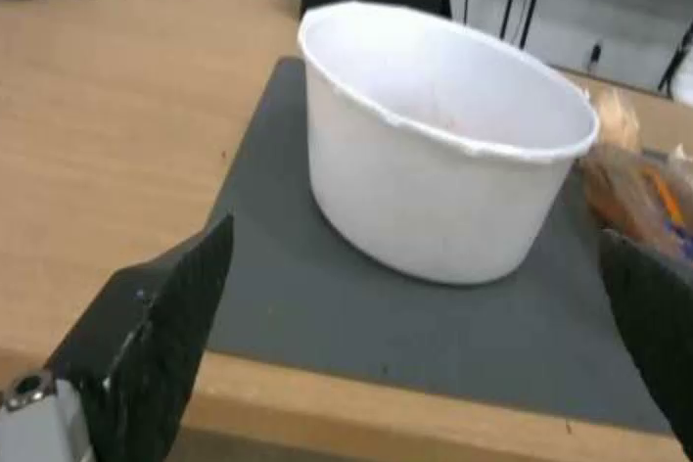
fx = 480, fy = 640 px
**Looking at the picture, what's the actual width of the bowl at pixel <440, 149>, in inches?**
Roughly 7.1 in.

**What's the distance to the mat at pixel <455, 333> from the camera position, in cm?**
Roughly 30.9 cm.

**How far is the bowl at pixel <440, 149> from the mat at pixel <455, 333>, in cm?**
Roughly 9.2 cm.

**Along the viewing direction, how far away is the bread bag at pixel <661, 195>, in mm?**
Roughly 443 mm.

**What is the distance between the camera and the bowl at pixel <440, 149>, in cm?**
Roughly 27.5 cm.

